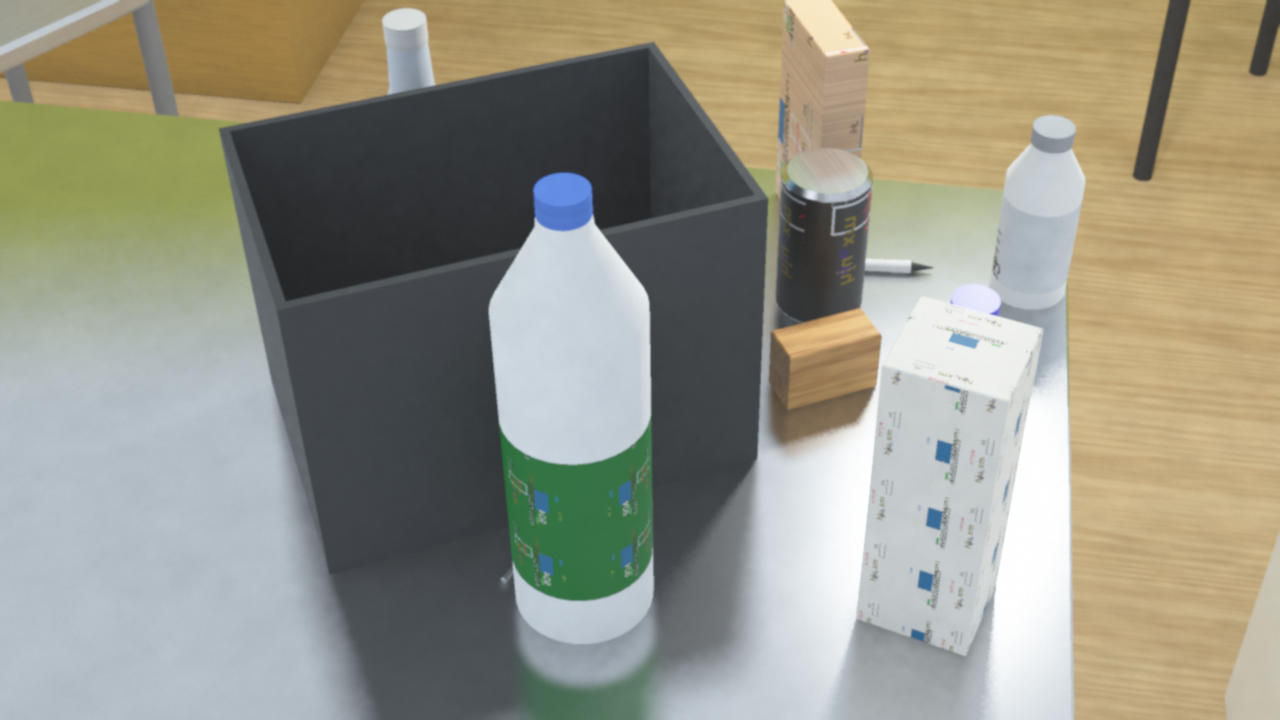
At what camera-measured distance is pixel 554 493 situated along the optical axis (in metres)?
0.964

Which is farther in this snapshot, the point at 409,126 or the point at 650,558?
the point at 409,126

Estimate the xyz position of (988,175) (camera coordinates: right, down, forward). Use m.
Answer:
(0.515, -0.273, 2.505)

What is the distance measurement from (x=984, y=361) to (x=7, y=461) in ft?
2.238

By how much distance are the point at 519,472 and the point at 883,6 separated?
2091 mm

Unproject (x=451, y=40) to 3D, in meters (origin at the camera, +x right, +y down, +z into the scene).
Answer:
(-0.315, -0.533, 2.826)

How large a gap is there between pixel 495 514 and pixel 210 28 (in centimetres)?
171.9

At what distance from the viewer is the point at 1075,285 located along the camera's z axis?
7.559ft

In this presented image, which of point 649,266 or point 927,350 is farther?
point 649,266

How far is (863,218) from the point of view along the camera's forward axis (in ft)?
4.011

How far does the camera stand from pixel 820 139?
4.188 ft

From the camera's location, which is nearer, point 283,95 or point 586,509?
point 586,509

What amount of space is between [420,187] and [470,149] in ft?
0.143

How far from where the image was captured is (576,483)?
0.957m

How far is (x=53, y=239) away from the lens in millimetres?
1376

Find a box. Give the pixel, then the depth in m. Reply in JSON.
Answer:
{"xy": [944, 470], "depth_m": 0.949}

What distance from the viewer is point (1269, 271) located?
2321mm

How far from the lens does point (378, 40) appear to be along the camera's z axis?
9.285ft

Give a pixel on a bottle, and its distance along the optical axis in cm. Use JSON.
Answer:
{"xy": [1039, 218], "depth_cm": 123.4}
